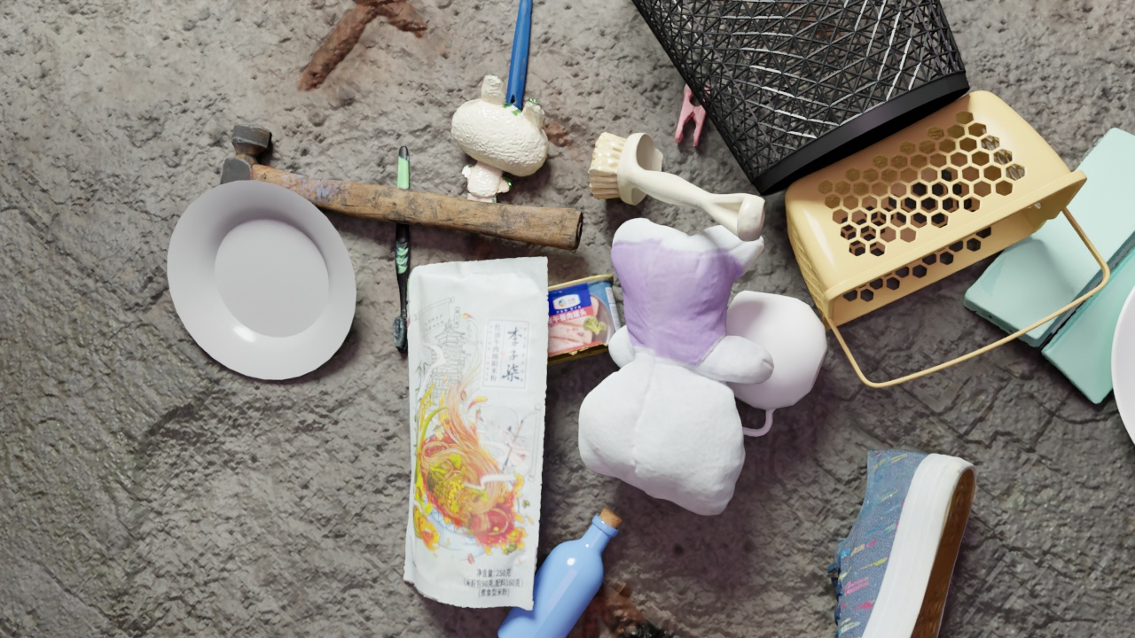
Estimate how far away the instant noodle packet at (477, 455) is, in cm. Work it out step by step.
Edge pixels: (479, 260), (472, 609)
True size: about 28.0 cm
Size in pixels = sqrt((479 - 472)^2 + (609 - 260)^2) = 349 px
Focal length: about 810 px
Depth = focal length * true size / size in pixels = 810 * 28.0 / 349 = 65.0 cm
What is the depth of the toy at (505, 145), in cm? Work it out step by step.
Edge pixels: (494, 74), (494, 201)
True size: about 10.9 cm
Size in pixels = 201 - 74 = 127 px
Depth = focal length * true size / size in pixels = 810 * 10.9 / 127 = 69.5 cm
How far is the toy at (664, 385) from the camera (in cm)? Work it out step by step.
Edge pixels: (716, 225), (662, 499)
True size: about 20.2 cm
Size in pixels = sqrt((716 - 662)^2 + (499 - 225)^2) = 279 px
Depth = focal length * true size / size in pixels = 810 * 20.2 / 279 = 58.6 cm
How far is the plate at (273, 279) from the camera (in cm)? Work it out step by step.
Edge pixels: (263, 182), (263, 380)
True size: about 17.1 cm
Size in pixels = 380 - 182 = 198 px
Depth = focal length * true size / size in pixels = 810 * 17.1 / 198 = 70.0 cm
